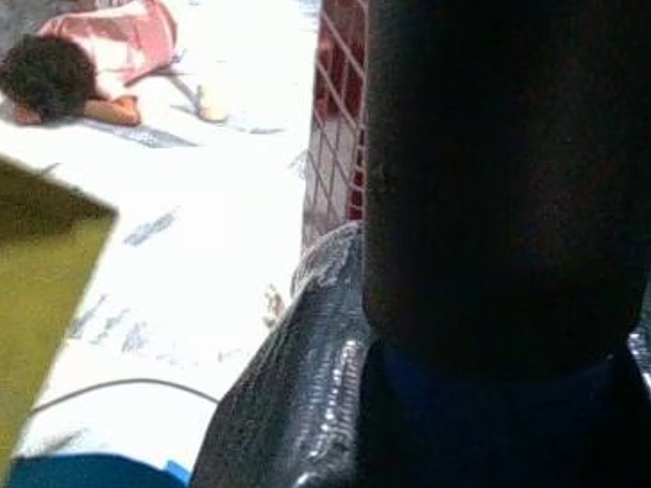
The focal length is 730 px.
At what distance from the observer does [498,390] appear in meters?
0.06

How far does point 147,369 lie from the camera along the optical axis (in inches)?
43.28

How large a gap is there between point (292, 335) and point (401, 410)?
0.040 feet

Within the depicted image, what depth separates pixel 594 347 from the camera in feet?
0.19

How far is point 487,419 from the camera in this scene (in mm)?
60

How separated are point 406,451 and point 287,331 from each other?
0.01 meters

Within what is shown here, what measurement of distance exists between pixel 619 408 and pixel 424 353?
0.02 metres

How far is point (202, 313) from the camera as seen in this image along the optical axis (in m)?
1.19

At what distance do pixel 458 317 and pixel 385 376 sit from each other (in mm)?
10

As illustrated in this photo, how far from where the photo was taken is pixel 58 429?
1.01m

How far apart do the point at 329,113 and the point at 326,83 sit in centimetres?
2.8

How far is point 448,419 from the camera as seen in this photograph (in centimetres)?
6.2

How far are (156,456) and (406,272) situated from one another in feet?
3.24

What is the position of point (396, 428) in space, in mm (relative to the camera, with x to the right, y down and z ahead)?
(6, 16, 64)

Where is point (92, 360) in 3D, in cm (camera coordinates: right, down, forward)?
(-33.8, 16.8, 110.9)

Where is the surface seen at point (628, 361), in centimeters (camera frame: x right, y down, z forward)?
(2.7, 1.0, 6.2)

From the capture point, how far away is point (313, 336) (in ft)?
0.22

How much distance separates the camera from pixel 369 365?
0.06 meters
